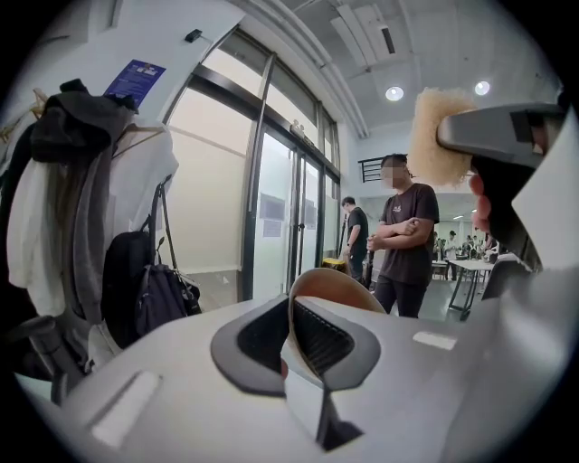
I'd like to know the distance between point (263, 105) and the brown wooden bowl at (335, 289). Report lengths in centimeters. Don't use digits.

Two hundred nine centimetres.

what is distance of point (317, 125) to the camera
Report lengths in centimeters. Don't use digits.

Two hundred sixty-seven centimetres.

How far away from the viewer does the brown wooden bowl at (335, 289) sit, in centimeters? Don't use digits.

Fourteen centimetres.

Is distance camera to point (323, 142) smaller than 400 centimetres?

Yes.

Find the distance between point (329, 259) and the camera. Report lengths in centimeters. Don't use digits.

Two hundred eighty-four centimetres.

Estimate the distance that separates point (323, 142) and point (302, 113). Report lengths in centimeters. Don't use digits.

Seventy-seven centimetres.

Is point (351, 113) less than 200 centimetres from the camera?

No.

